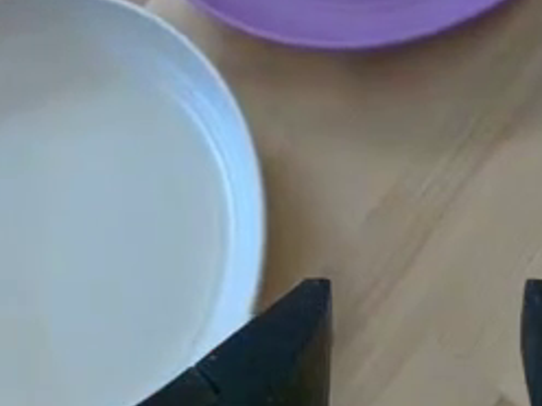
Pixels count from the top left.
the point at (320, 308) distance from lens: 0.093 m.
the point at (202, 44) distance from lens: 0.299 m.
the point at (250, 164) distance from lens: 0.247 m.
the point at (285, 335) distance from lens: 0.084 m.
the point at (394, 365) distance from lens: 0.249 m.
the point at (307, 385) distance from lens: 0.081 m.
